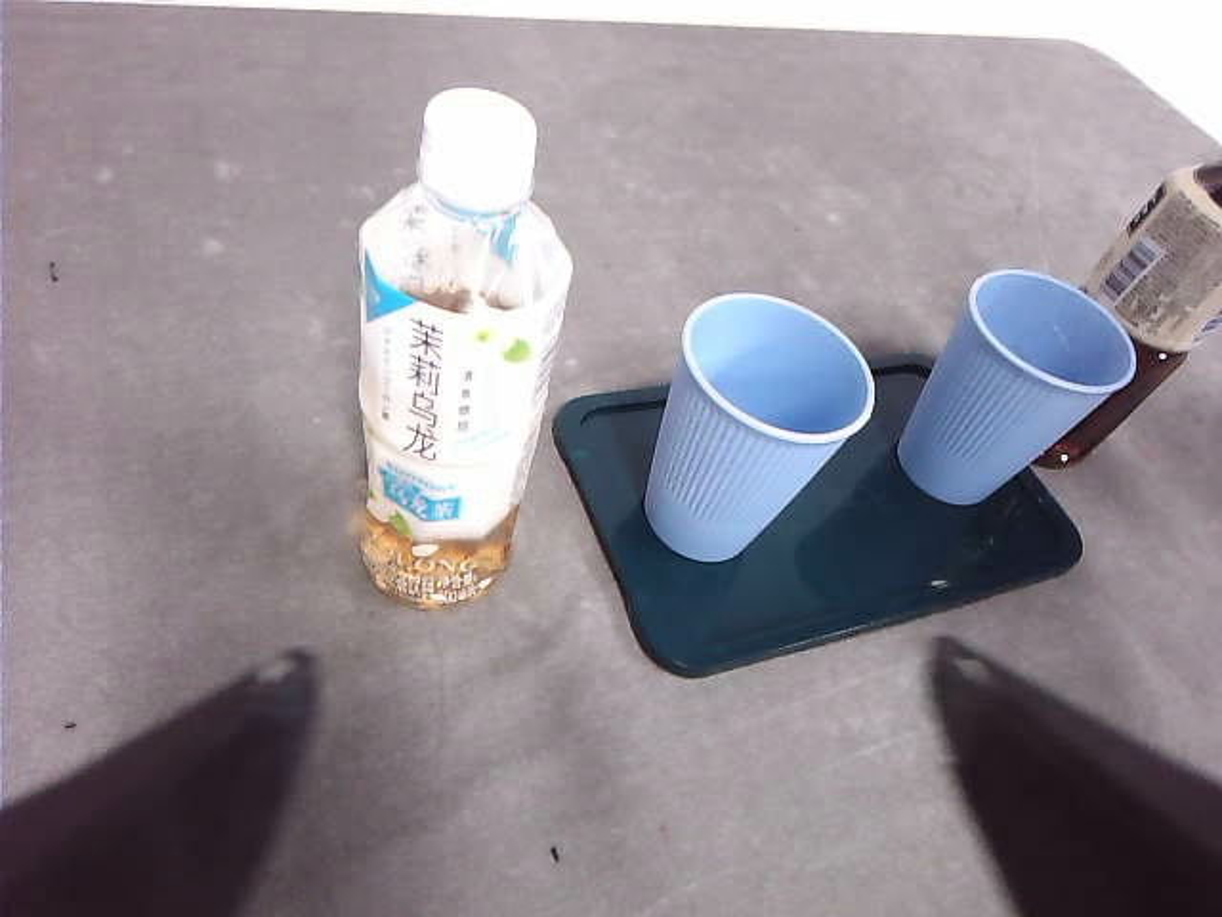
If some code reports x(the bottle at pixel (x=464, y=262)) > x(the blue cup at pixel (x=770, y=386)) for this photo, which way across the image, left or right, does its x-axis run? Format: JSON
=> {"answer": "left"}
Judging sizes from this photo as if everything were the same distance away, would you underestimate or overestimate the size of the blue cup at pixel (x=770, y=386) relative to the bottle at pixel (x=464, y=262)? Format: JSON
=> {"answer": "underestimate"}
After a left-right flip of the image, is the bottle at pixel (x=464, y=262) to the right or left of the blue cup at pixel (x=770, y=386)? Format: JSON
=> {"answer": "right"}
